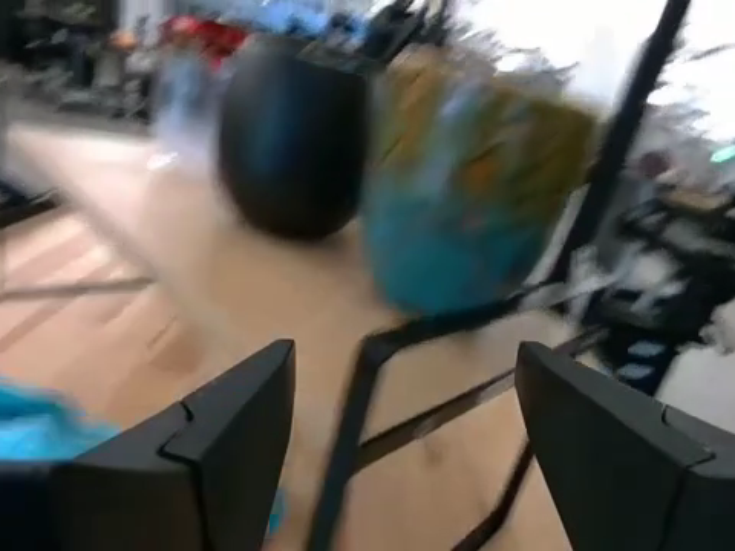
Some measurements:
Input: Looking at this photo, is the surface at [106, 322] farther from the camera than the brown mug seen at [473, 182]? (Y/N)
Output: Y.
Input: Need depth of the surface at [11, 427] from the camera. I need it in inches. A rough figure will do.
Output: Approx. 8 inches.
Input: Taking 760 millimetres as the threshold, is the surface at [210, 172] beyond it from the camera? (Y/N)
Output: N.
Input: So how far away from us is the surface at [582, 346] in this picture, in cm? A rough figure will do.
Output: Approx. 28 centimetres.
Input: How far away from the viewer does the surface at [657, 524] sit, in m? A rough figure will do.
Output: Approx. 0.06 metres.
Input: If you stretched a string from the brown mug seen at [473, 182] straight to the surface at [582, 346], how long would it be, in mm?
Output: Approx. 140 millimetres.
